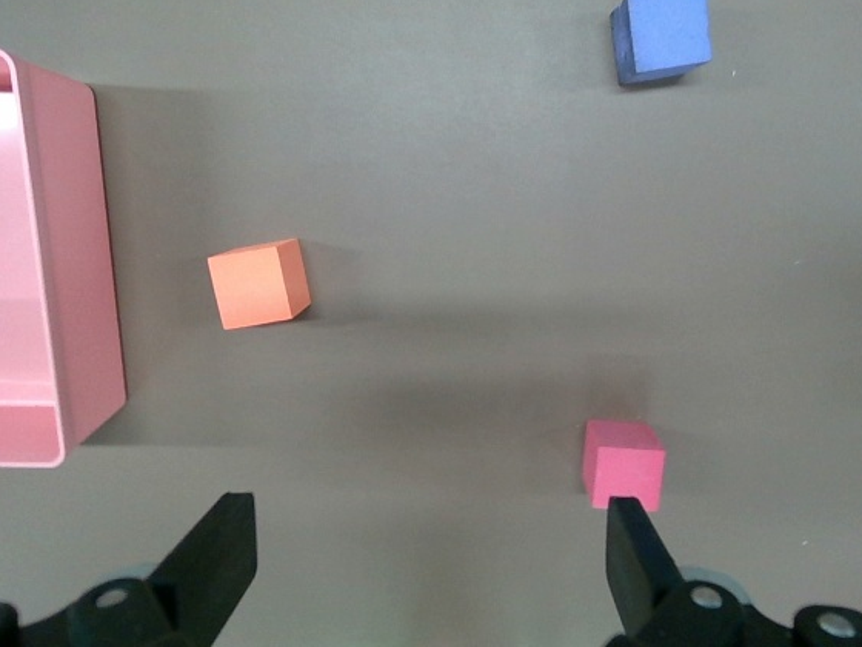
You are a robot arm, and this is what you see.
sideways and vertical correction to aim the gripper at the blue block located at (x=659, y=23)? Roughly is fine. Don't use digits.
one hundred fifty-three millimetres right, then two hundred thirty-four millimetres up
Distance the end effector must still advance to draw level with the blue block located at (x=659, y=23)? Roughly is fine. Don't use digits.
three hundred nine millimetres
